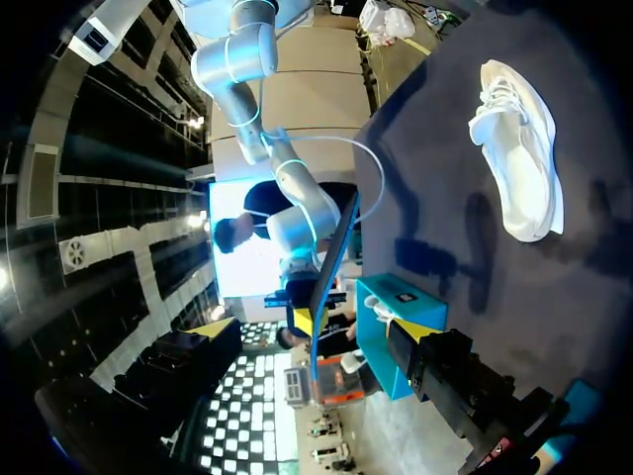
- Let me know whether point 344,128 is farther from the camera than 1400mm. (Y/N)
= Y.
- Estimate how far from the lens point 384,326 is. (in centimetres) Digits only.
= 77.5
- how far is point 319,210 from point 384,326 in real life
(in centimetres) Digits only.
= 58.1
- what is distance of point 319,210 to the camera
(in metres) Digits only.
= 0.474
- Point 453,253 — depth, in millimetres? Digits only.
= 415
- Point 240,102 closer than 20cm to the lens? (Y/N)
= N.
